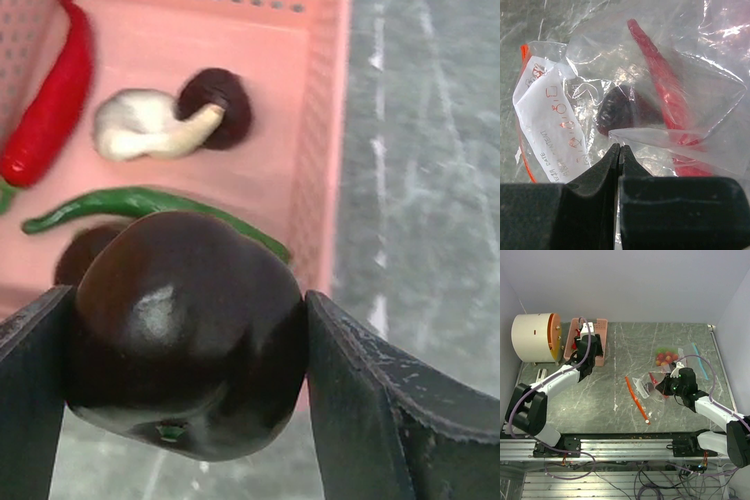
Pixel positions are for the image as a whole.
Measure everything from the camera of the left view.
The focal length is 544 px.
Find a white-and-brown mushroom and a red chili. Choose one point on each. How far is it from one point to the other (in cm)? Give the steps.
White-and-brown mushroom: pixel (168, 125), depth ≈ 34.1 cm
Red chili: pixel (47, 96), depth ≈ 34.2 cm
Offset across the image ≈ 7.9 cm
Depth offset = 34.2 - 34.1 = 0.1 cm
Straight-line distance = √(offset across the image² + depth offset²) = √(7.9² + 0.1²) = 7.9 cm
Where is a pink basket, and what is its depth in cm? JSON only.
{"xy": [323, 110], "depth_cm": 30.9}
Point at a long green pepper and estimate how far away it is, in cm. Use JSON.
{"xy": [127, 201], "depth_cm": 32.1}
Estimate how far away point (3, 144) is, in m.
0.346
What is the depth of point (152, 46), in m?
0.390
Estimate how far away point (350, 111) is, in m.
0.384
